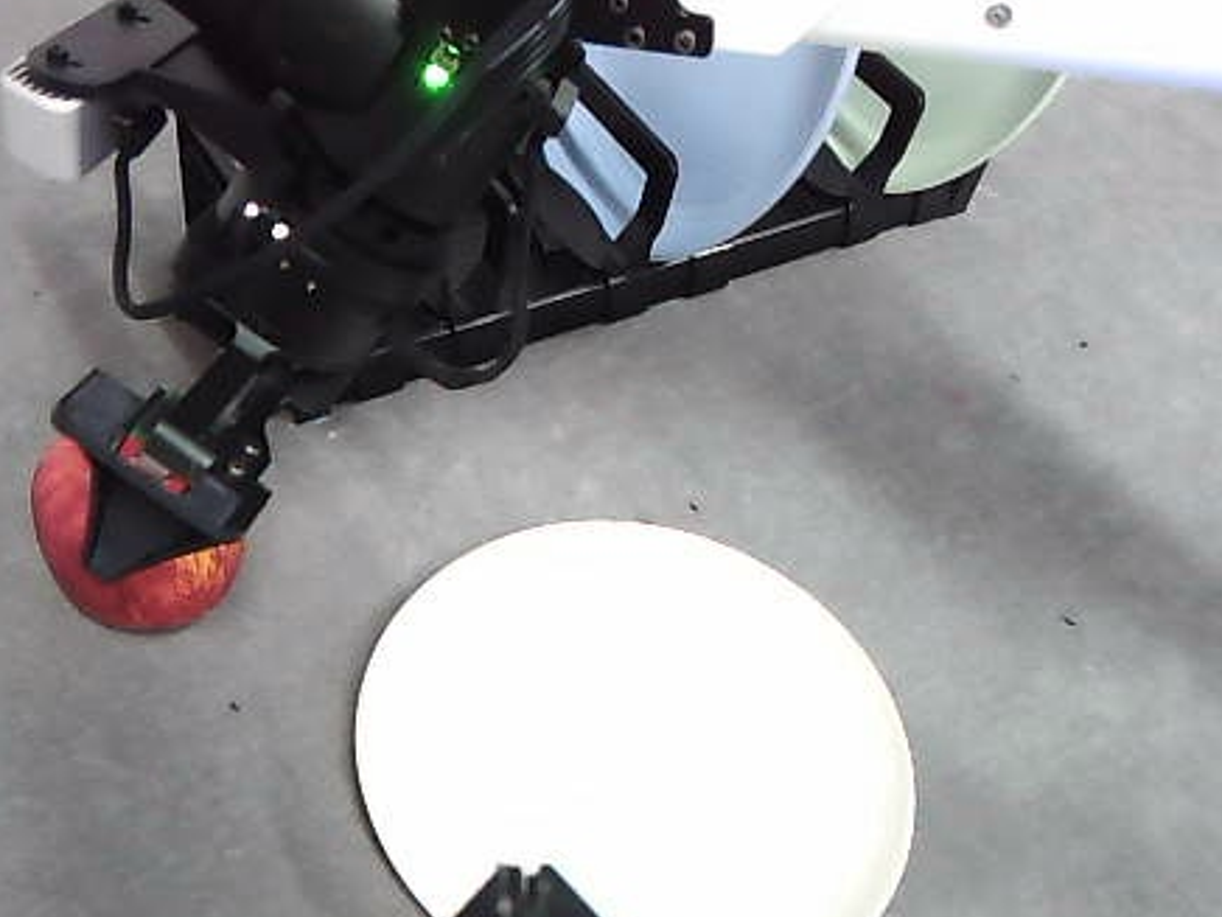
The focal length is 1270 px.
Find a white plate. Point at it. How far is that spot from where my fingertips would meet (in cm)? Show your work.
Where the fingertips would meet: at (524, 906), depth ~ 13.3 cm
White plate: at (620, 705), depth ~ 48.6 cm
Forward = object depth - fingertip depth = 48.6 - 13.3 = 35.3 cm
Right of the fingertips ~ 3.7 cm
Down from the fingertips ~ -0.5 cm
Total distance = sqrt(forward**2 + right**2 + down**2) = sqrt(35.3**2 + 3.7**2 + (-0.5)**2) = 35.5 cm
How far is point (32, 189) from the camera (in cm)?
62.1
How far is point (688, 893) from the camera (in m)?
0.446
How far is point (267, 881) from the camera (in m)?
0.435
